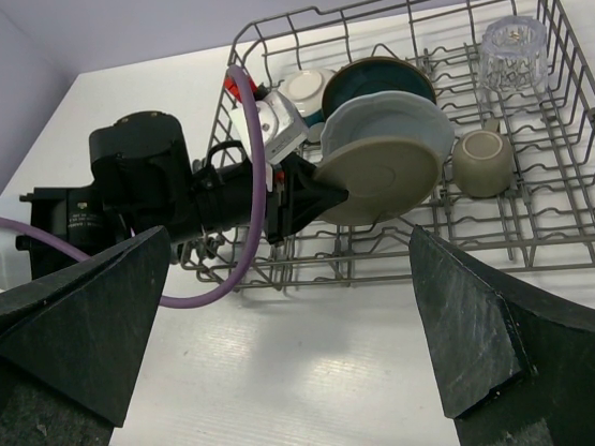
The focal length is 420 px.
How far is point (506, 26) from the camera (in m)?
0.479
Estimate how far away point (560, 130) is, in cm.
49.2
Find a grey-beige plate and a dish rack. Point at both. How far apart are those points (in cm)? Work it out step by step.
Grey-beige plate: at (387, 173), depth ≈ 43.4 cm
Dish rack: at (564, 216), depth ≈ 43.6 cm
Gap across the image ≈ 19.1 cm
Depth gap = 43.6 - 43.4 = 0.2 cm
Distance = √(gap across the image² + depth gap²) = √(19.1² + 0.2²) = 19.1 cm
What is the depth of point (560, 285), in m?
0.405
